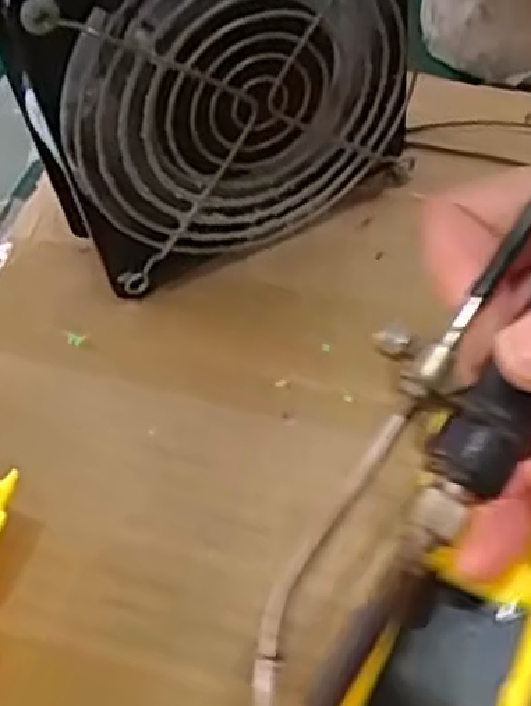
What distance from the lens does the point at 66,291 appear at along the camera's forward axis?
32.6 centimetres

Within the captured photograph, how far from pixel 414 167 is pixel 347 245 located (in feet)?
0.141

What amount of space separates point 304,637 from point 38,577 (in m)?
0.098

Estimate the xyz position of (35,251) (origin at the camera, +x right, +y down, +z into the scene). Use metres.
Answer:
(-0.083, -0.037, 0.339)

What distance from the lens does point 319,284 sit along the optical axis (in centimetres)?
31.9

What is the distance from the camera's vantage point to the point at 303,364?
298mm

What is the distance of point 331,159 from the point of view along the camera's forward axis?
30.9 cm

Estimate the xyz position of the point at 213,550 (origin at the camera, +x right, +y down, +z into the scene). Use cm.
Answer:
(-1.4, 5.5, 26.3)

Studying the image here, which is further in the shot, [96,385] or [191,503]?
[96,385]

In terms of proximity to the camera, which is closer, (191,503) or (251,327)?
(191,503)

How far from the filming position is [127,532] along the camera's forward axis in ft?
0.881

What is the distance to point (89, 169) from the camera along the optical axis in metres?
0.271

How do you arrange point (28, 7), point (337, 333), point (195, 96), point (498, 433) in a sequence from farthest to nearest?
point (337, 333)
point (195, 96)
point (28, 7)
point (498, 433)

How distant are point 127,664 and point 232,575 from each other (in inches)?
1.39

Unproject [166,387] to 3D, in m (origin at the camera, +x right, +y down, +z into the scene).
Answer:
(-0.032, 0.011, 0.299)

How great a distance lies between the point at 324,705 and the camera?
0.615 feet

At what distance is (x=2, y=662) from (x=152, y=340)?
0.358 feet

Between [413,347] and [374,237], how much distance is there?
0.127 m

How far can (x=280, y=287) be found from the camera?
1.054ft

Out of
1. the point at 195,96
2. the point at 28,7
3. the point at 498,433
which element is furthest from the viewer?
the point at 195,96

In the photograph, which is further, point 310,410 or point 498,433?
point 310,410

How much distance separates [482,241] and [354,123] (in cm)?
9.9

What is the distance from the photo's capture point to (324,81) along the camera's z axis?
0.937 feet
